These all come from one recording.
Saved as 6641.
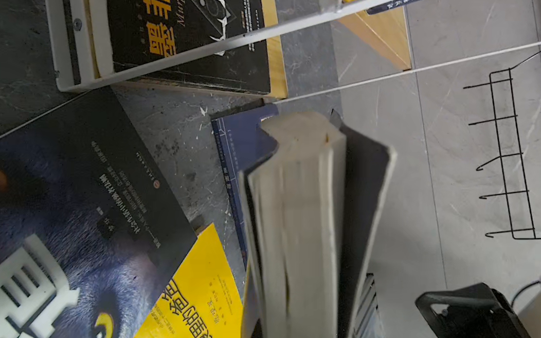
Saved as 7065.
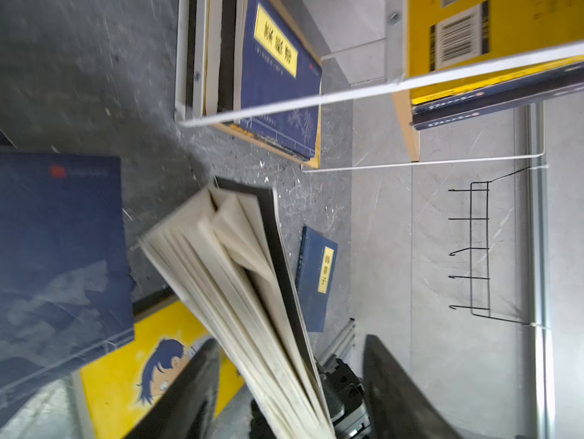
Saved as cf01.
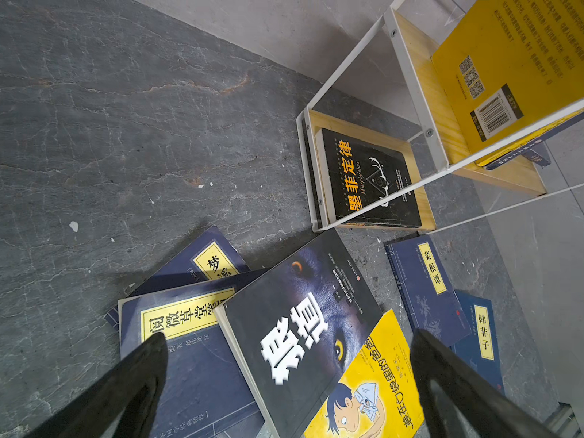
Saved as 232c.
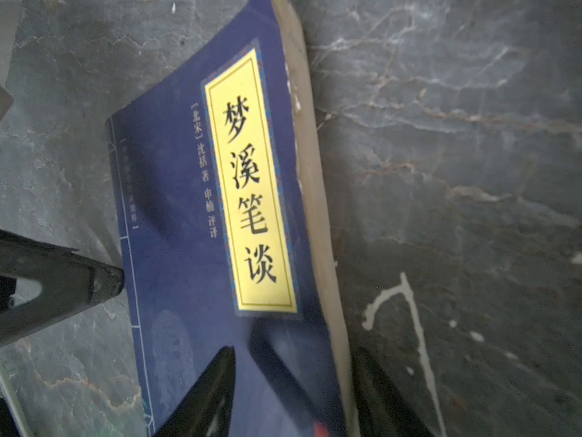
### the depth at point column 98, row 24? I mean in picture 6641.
234 mm

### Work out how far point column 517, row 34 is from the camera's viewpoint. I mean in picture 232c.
72 mm

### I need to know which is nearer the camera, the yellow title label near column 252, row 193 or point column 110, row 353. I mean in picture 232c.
the yellow title label near column 252, row 193

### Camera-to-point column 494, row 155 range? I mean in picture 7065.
715 mm

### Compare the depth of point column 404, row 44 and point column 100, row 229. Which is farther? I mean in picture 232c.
point column 100, row 229

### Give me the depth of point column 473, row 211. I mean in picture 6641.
762 mm

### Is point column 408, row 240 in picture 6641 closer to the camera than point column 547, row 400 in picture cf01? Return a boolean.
false

